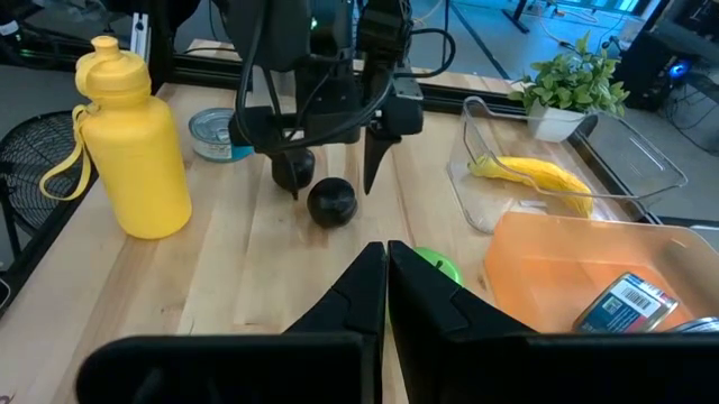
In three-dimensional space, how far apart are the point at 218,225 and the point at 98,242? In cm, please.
11.6 cm
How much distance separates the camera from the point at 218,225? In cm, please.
40.7 cm
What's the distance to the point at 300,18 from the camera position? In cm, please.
24.2 cm
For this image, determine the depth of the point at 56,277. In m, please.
0.333 m
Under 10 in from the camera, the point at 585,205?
Nope
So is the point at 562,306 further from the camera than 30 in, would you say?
Nope
